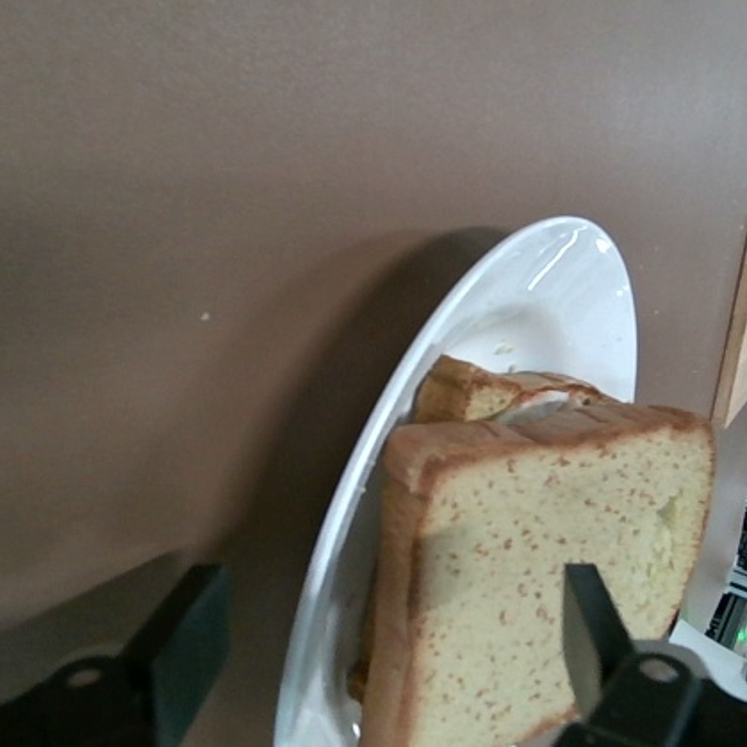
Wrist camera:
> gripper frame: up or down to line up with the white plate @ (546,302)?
up
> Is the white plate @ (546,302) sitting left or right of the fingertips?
right
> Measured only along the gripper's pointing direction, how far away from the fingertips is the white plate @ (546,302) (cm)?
8.8
